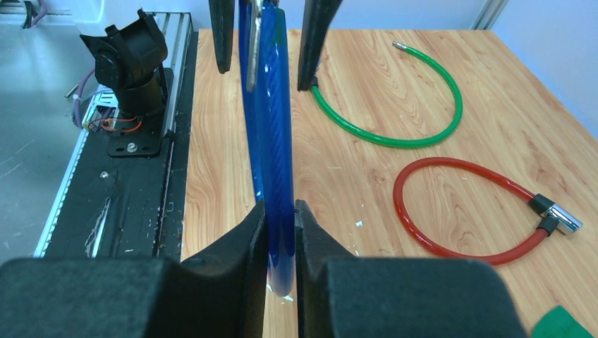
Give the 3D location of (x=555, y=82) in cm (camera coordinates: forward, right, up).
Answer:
(61.2, 52.8, 17.4)

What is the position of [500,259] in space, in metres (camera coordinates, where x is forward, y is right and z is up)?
(0.375, 0.255, -0.115)

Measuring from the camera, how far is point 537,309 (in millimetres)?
352

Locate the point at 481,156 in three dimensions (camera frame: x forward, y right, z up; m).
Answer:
(0.491, 0.303, 0.017)

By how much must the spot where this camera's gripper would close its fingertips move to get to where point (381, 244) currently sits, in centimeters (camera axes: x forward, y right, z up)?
(23.6, 11.4, -7.9)

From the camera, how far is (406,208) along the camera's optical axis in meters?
0.42

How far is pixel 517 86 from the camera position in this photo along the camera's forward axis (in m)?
0.61

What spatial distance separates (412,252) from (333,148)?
0.19 meters

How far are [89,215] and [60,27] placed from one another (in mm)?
461

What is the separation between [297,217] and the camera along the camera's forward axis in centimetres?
11.5

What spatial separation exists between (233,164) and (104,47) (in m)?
0.21

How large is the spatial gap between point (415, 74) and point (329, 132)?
0.26 m

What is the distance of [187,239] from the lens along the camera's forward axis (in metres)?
0.37

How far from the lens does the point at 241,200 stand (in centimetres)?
40.6

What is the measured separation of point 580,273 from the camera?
384 millimetres

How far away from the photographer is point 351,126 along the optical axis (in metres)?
0.49

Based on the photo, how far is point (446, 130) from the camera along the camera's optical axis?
0.51 meters

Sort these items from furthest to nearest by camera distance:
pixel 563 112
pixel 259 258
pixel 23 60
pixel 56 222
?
pixel 563 112, pixel 23 60, pixel 56 222, pixel 259 258

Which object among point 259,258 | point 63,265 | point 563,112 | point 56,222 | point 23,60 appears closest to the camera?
point 63,265

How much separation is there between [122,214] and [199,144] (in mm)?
142

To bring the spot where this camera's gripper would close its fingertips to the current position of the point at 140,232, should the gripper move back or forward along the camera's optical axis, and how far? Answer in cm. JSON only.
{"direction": "forward", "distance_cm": 21.8}

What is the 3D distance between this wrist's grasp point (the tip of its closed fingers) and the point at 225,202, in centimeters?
26.9

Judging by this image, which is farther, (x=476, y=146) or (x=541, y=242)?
(x=476, y=146)

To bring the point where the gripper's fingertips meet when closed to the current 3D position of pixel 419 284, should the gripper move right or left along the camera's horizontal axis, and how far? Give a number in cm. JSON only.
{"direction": "right", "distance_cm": 1.9}

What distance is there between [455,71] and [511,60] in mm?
163

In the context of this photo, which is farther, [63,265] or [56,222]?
[56,222]

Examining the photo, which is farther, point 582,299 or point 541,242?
point 541,242
